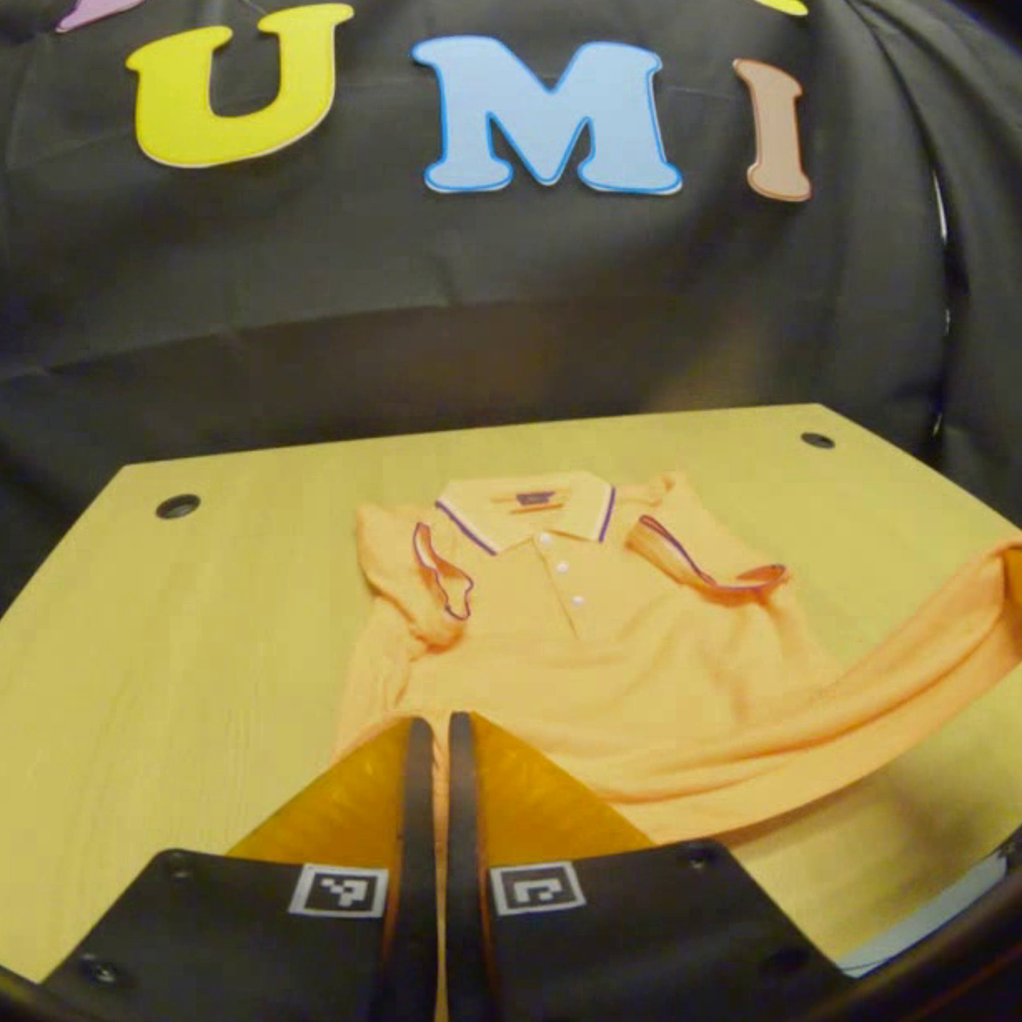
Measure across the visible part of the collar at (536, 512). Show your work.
Physical span ≈ 16.6 cm
Opposite edges: (449, 519), (612, 506)
Span in the image = √((612 - 449)² + (519 - 506)²) = 164 px
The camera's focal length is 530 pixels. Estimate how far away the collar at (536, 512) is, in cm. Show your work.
Depth = focal length × physical span / span in the image = 530 × 16.6 / 164 = 53.6 cm
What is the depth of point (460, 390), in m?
0.785
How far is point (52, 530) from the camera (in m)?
0.823
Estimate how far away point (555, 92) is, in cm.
59.9
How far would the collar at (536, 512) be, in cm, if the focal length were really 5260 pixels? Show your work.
Depth = focal length × physical span / span in the image = 5260 × 16.6 / 164 = 532.4 cm
